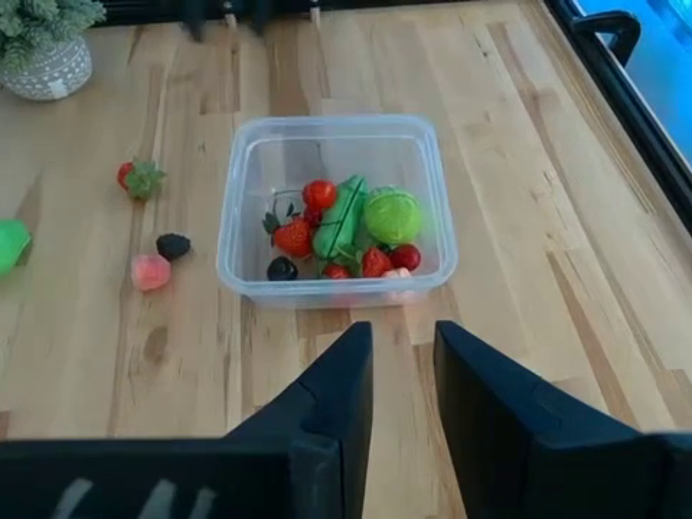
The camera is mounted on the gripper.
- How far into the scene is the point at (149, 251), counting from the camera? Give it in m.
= 0.416
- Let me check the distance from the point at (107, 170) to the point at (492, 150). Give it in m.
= 0.387
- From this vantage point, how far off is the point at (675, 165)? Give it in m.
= 0.437
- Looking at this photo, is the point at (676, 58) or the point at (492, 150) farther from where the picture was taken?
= point at (676, 58)
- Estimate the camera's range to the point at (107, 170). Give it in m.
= 0.469
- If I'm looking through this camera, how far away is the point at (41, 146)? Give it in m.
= 0.489
